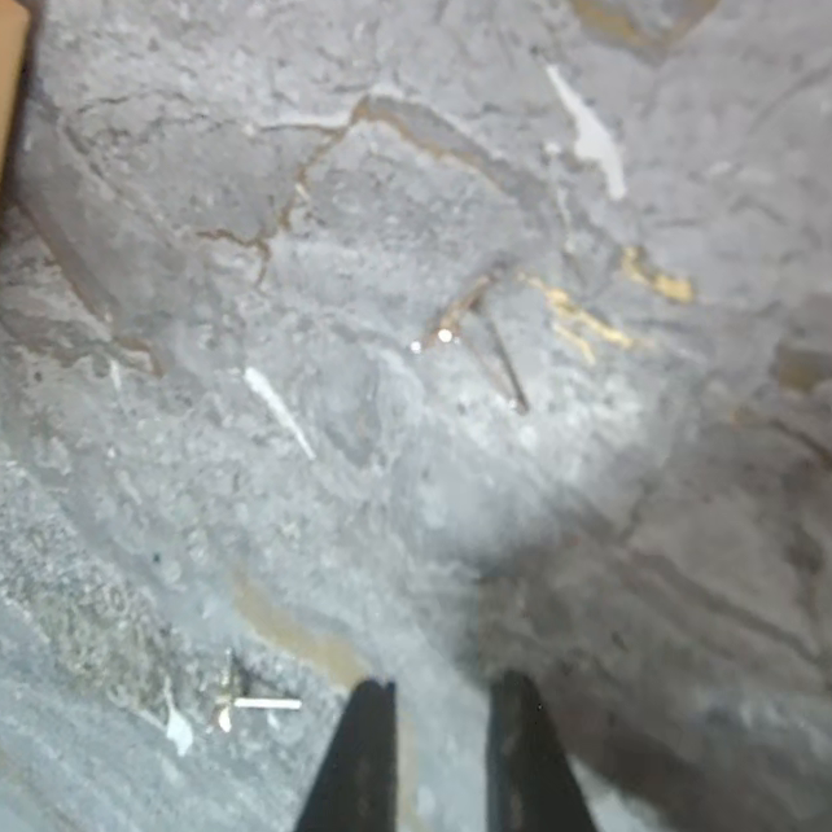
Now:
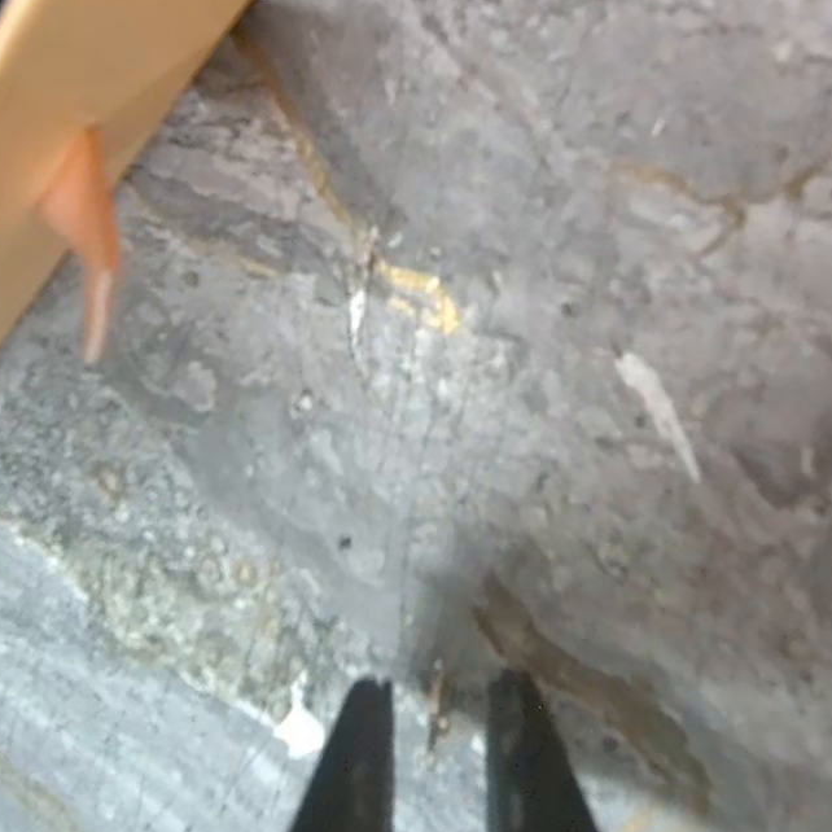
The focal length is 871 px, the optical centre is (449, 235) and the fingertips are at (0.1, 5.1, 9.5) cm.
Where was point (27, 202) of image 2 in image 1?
out of view
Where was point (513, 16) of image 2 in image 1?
[126, 150]
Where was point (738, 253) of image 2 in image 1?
[274, 276]
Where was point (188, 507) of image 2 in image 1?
[78, 552]
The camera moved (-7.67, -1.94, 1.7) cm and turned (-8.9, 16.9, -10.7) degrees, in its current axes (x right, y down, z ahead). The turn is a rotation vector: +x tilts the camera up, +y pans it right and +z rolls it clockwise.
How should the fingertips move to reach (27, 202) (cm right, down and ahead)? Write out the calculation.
In image 1: out of view, so can't triangulate
Estimated depth ≈ 7.7 cm
Right of the camera = (x − centre x) × depth ÷ focal length = (27 − 449) × 7.7 ÷ 871 = -3.7 cm
Down from the camera = (y − centre y) × depth ÷ focal length = (202 − 235) × 7.7 ÷ 871 = -0.3 cm
From the fingertips = (right, down, depth) − fingertips = (-3.7, -0.3, 7.7) − (0.1, 5.1, 9.5) = (-3.8, -5.4, -1.8) cm
Between the fingers? no
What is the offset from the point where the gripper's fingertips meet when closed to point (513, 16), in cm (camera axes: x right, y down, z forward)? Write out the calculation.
In image 1: (126, 150)
Lens distortion: small
Without the rotation = (126, 150) rotated by (8.9, -16.9, 10.7) degrees = (-190, -118)
Parallax in x = -190 − 513 = -703 px
Pixels from centre = -190 − 449 = -639 px
Depth = (focal length × move right − pixels from centre × move ahead) ÷ parallax = (871 × (-7.67) − (-639) × 1.7) ÷ (-703) = (-6680.57 − (-1086.3)) ÷ (-703) = -5594.27 ÷ (-703) = 8.0 cm
Right of the camera = (x − centre x) × depth ÷ focal length = (513 − 449) × 8.0 ÷ 871 = 0.6 cm
Down from the camera = (y − centre y) × depth ÷ focal length = (16 − 235) × 8.0 ÷ 871 = -2.0 cm
From the fingertips = (right, down, depth) − fingertips = (0.6, -2.0, 8.0) − (0.1, 5.1, 9.5) = (0.5, -7.1, -1.5) cm
Between the fingers? no
